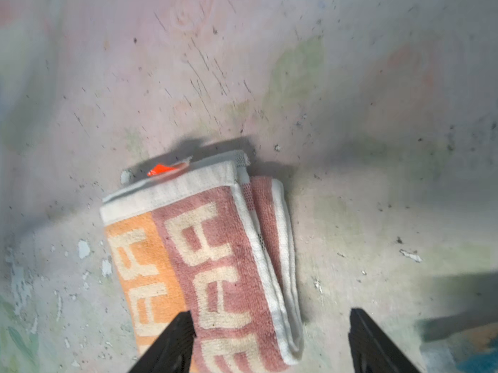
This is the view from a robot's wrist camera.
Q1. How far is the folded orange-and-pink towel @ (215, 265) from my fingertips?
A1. 73 mm

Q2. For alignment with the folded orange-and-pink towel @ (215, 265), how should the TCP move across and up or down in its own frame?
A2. 33 mm to the left and 29 mm down

